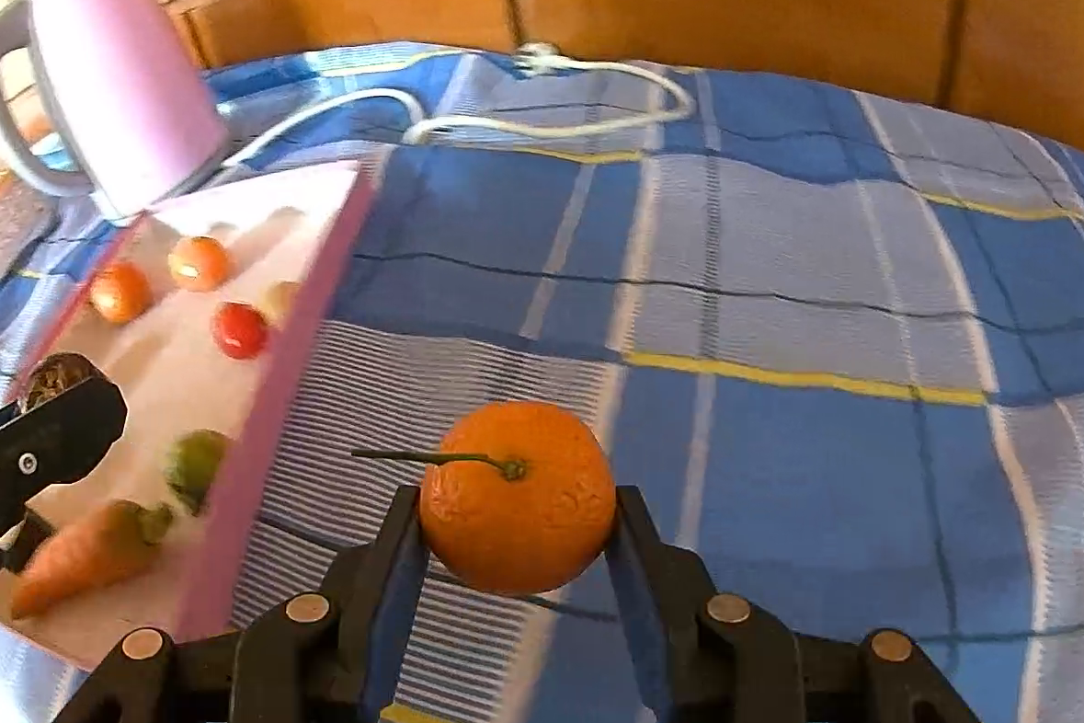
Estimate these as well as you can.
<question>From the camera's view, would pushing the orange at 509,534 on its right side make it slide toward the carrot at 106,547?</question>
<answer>yes</answer>
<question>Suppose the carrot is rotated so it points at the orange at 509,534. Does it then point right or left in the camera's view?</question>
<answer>right</answer>
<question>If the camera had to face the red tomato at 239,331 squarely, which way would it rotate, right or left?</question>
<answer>left</answer>
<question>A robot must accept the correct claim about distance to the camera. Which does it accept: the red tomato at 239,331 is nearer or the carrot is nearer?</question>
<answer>the carrot is nearer</answer>
